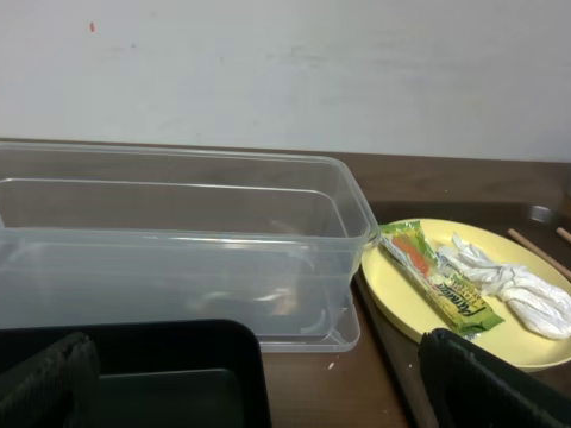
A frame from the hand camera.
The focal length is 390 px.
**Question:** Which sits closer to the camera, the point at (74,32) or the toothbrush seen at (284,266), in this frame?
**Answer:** no toothbrush in this image

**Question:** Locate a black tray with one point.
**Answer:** (194,369)

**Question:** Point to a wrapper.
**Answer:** (438,279)

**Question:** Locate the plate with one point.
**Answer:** (405,296)

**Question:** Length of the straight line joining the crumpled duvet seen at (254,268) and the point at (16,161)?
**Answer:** crumpled duvet not found

